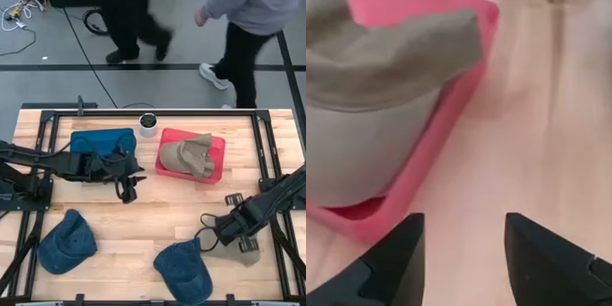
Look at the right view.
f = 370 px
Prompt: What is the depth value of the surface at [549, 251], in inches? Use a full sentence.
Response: From where the picture was taken, the surface at [549, 251] is about 3.1 inches away.

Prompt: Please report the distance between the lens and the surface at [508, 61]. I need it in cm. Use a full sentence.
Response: The range from the camera to the surface at [508, 61] is 41.8 centimetres.

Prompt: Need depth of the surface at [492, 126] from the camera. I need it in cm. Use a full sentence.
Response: Looking through the camera, the surface at [492, 126] is about 36.6 centimetres away.

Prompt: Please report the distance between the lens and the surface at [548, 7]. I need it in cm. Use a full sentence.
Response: The surface at [548, 7] has a depth from the camera of 47.6 centimetres.

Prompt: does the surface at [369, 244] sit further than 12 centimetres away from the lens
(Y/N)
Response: Y

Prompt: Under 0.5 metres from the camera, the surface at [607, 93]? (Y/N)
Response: Y

